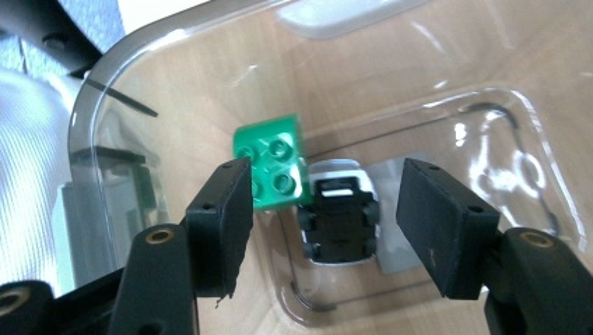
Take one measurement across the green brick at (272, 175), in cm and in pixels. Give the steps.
True size ≈ 4.3 cm
Endpoints: (262, 121), (279, 206)
Size in pixels = sqrt((279 - 262)^2 + (206 - 121)^2) = 87 px
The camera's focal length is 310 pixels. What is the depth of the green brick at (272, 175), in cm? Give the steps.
Depth = focal length * true size / size in pixels = 310 * 4.3 / 87 = 15.3 cm
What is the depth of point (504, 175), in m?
0.197
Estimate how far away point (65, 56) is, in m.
0.429
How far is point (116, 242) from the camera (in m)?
0.099
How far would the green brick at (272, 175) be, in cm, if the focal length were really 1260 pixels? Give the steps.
Depth = focal length * true size / size in pixels = 1260 * 4.3 / 87 = 62.3 cm
